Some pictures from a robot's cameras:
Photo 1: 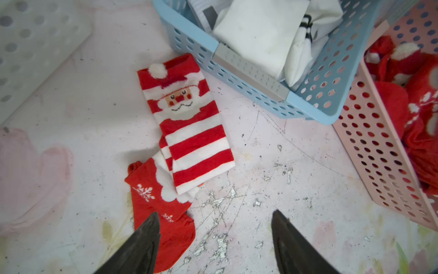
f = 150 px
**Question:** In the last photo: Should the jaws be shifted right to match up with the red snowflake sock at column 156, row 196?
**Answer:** No.

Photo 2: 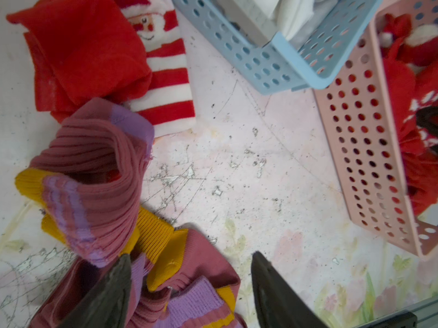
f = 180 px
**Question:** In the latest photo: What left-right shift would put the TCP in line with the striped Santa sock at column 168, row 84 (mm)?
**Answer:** Left by 21 mm.

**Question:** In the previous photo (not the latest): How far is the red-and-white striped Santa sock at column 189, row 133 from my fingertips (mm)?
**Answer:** 108 mm.

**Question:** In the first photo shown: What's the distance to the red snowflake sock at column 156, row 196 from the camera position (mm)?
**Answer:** 179 mm.

